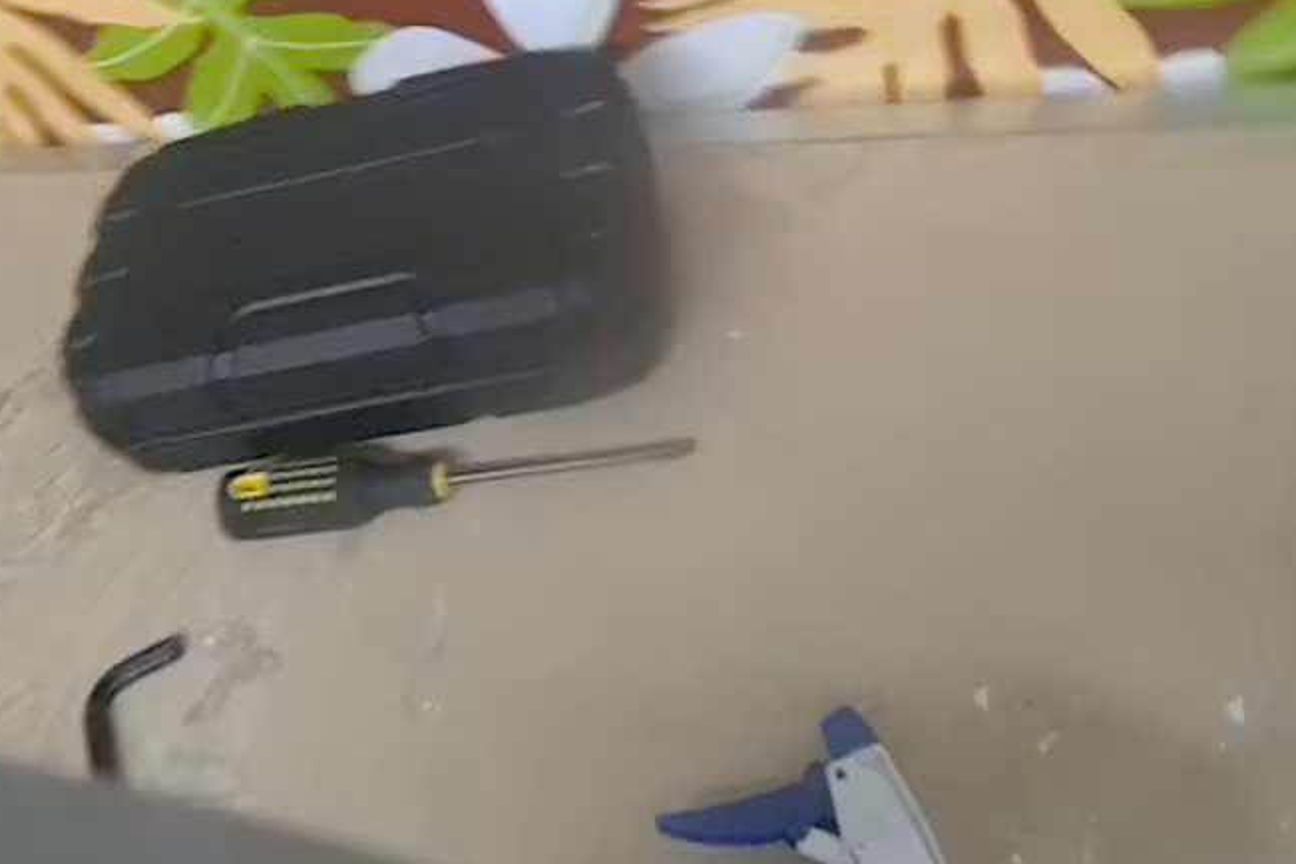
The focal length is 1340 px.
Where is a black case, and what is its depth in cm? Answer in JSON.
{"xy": [381, 265], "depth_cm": 52.2}
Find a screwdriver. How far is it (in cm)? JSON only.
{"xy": [313, 488], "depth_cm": 53.0}
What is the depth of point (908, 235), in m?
0.542
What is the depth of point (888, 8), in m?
0.573
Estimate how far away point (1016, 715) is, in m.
0.424
